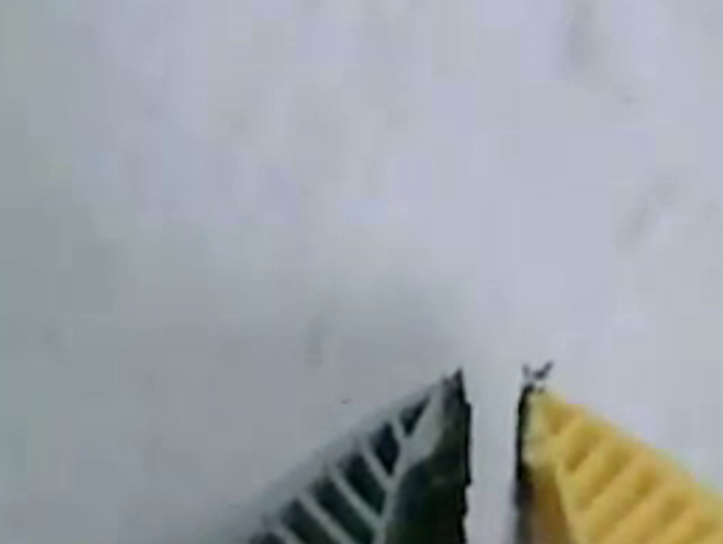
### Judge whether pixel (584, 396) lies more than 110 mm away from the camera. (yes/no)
Yes.

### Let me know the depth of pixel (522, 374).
158 mm.

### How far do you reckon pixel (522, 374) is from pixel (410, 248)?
23 mm.

